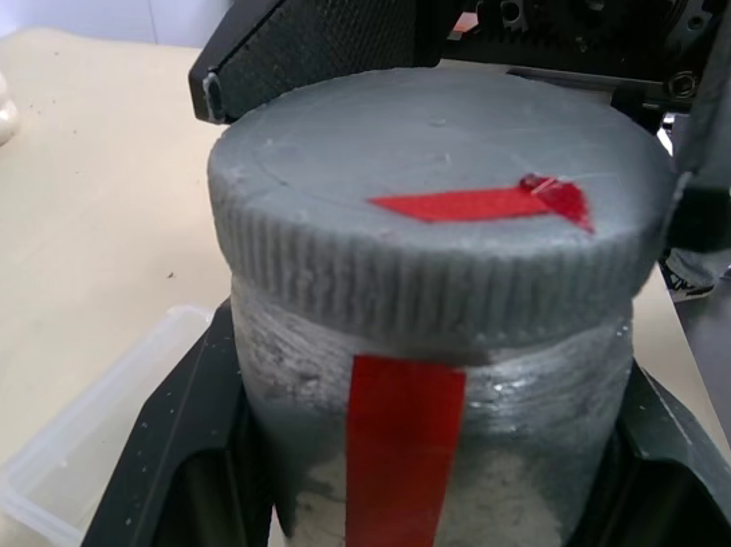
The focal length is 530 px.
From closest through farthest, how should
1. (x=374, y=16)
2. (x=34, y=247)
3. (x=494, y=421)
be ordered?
(x=494, y=421), (x=374, y=16), (x=34, y=247)

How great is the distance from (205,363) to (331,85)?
0.042 metres

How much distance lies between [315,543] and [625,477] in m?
0.038

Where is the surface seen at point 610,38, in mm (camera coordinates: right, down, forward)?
(51, -49, 109)

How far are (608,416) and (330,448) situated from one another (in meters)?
0.032

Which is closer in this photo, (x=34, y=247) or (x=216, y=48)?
(x=216, y=48)

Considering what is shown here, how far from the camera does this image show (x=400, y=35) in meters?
0.099

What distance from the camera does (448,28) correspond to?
0.112 m

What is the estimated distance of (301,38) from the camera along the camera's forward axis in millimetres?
72

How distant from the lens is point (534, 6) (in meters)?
0.111

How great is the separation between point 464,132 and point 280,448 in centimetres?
4.4

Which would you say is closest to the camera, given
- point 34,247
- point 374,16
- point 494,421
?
point 494,421

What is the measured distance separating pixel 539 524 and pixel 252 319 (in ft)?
0.135

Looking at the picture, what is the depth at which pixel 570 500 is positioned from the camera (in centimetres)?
6.3

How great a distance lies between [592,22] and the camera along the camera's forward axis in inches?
4.28

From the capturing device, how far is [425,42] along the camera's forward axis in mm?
109

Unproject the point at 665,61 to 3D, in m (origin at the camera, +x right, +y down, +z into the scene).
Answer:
(0.061, -0.043, 0.106)

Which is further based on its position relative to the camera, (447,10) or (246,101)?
(447,10)

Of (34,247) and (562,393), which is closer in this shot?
(562,393)

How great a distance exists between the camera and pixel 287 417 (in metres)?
0.060

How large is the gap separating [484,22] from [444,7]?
0.046 ft

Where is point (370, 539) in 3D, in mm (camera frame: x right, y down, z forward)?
(1, 31, 63)

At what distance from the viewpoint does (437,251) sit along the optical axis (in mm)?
53
